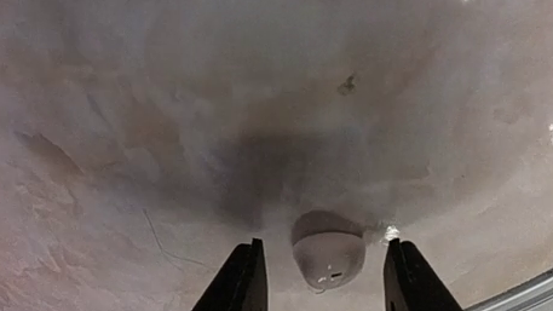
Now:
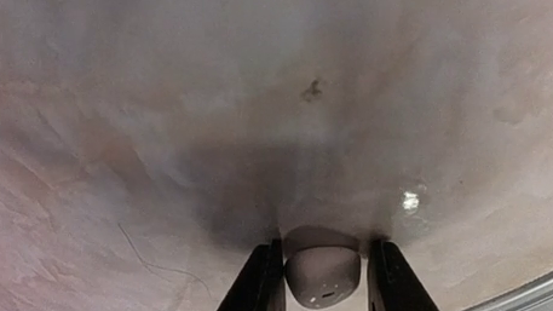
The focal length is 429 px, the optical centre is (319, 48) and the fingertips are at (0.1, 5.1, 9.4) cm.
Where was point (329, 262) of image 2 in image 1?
[337, 247]
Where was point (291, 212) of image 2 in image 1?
[307, 198]
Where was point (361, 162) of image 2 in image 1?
[378, 154]
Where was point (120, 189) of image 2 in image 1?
[153, 174]
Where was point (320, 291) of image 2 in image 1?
[328, 271]
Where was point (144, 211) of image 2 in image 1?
[172, 196]
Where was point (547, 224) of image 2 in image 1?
[536, 224]
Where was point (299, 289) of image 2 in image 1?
[309, 269]
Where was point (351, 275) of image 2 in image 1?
[356, 259]
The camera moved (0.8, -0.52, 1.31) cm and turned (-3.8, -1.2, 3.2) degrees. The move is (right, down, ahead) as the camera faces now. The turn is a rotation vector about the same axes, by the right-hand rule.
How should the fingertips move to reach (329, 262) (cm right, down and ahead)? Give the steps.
In image 1: (337, 247)
Lens distortion: noticeable, but triangulation still works here
Corrected for the turn = (337, 247) rotated by (3.8, 1.2, -3.2) degrees = (355, 212)
Disparity in y = 212 - 262 = -50 px
Pixels from centre = 212 - 48 = 164 px
Depth = (focal length * move down - pixels from centre * move ahead) / disparity = (429 * (-0.52) - 164 * 1.31) / (-50) = (-223.08 - 214.84) / (-50) = -437.92 / (-50) = 8.8 cm
Right of the camera ~ 0.2 cm
Down from the camera ~ 4.8 cm
From the fingertips = (right, down, depth) - fingertips = (0.2, 4.8, 8.8) - (0.1, 5.1, 9.4) = (0.1, -0.3, -0.6) cm
Between the fingers? yes
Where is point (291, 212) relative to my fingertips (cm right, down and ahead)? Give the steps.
In image 1: (307, 198)
Lens distortion: small
Corrected for the turn = (307, 198) rotated by (3.8, 1.2, -3.2) degrees = (324, 167)
Disparity in y = 167 - 212 = -45 px
Pixels from centre = 167 - 48 = 119 px
Depth = (focal length * move down - pixels from centre * move ahead) / disparity = (429 * (-0.52) - 119 * 1.31) / (-45) = (-223.08 - 155.89) / (-45) = -378.97 / (-45) = 8.4 cm
Right of the camera ~ -0.6 cm
Down from the camera ~ 3.4 cm
From the fingertips = (right, down, depth) - fingertips = (-0.6, 3.4, 8.4) - (0.1, 5.1, 9.4) = (-0.7, -1.7, -1.0) cm
Between the fingers? no
